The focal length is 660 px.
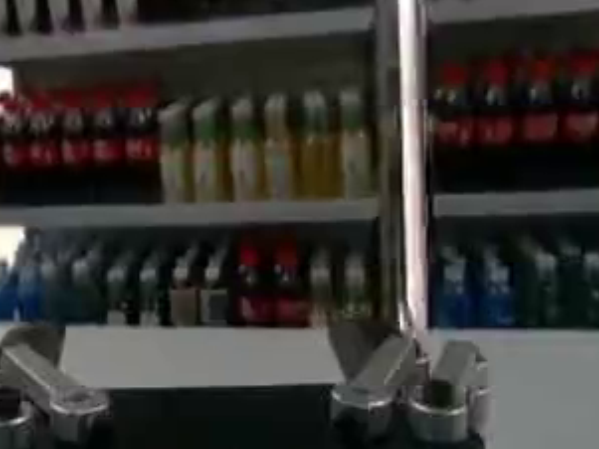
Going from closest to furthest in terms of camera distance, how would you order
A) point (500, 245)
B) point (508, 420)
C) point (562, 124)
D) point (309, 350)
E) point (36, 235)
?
point (508, 420) → point (309, 350) → point (562, 124) → point (500, 245) → point (36, 235)

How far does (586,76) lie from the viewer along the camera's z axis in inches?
49.52

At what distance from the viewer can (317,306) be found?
1.348 metres

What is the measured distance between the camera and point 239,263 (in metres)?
1.378

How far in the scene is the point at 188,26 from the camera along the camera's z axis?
125.5 cm

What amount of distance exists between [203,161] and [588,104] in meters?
0.703

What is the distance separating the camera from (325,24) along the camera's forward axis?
124.3cm

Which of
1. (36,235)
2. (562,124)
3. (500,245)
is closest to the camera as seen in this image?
(562,124)

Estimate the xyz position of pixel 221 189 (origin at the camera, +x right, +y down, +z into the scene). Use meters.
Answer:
(-0.159, -0.070, 1.327)

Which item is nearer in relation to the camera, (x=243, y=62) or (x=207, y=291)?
(x=207, y=291)

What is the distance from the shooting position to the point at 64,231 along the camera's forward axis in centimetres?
160.4

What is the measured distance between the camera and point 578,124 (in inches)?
49.46

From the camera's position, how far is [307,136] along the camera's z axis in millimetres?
1297

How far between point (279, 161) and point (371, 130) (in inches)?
7.19

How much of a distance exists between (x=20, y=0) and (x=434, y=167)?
0.897 m

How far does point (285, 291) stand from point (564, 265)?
1.690ft

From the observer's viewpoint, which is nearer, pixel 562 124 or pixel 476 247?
pixel 562 124

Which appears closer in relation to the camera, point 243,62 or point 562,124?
point 562,124

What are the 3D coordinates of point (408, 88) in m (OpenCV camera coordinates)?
(0.178, -0.229, 1.139)

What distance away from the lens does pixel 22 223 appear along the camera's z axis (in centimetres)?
134.5

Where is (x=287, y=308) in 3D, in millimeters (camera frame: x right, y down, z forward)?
(-29, 168, 1347)

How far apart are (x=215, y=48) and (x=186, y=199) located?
44.7cm

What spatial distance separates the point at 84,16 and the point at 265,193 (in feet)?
1.713
